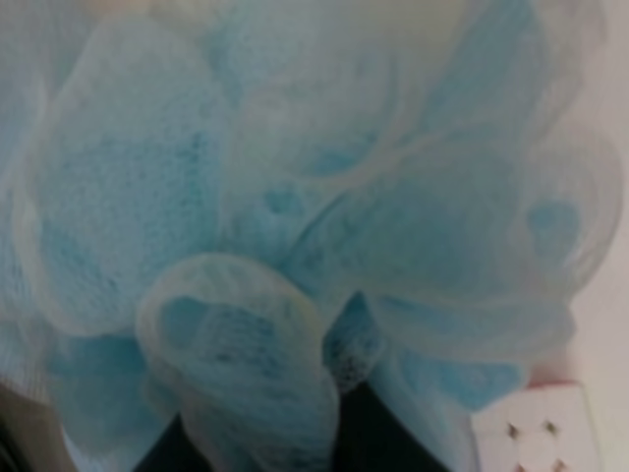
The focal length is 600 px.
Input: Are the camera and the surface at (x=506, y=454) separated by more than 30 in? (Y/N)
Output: N
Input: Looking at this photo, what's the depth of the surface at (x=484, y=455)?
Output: 11.2 in
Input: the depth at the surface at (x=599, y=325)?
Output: 11.5 in
